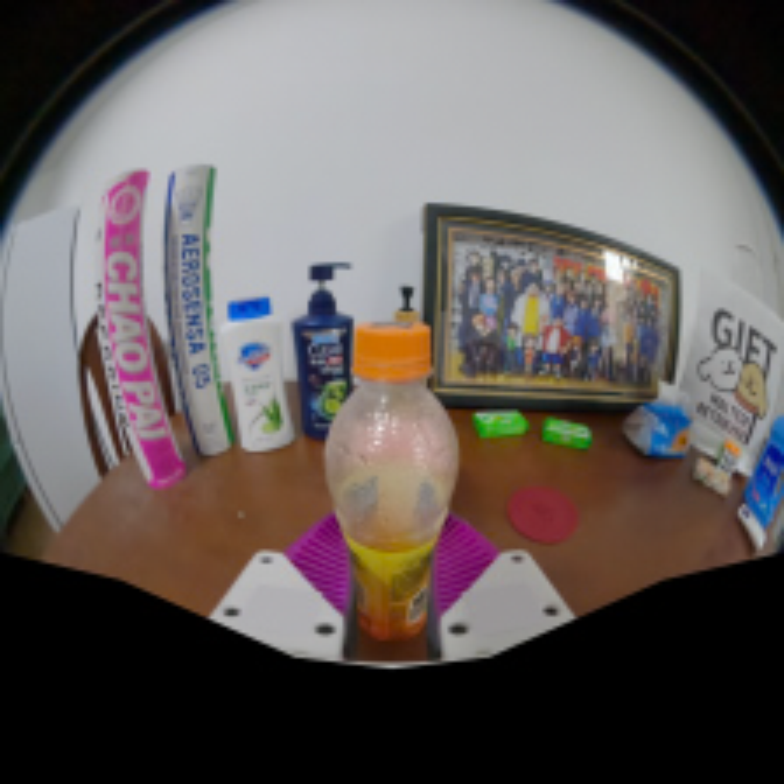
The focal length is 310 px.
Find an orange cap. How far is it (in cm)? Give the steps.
Pixel: (393, 348)
Opposite edges: (355, 351), (428, 351)
Span in the image = 428 - 355 = 73 px
True span ≈ 2.2 cm
Depth = focal length × true span / span in the image = 310 × 2.2 / 73 = 9.3 cm
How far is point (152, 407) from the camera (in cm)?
27.0
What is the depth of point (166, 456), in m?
0.295
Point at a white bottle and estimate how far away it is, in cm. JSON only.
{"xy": [257, 376], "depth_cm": 35.7}
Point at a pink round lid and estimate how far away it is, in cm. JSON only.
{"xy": [544, 512], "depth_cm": 29.7}
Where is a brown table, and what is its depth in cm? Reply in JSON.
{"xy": [211, 519], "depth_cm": 26.8}
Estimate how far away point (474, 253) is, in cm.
48.3
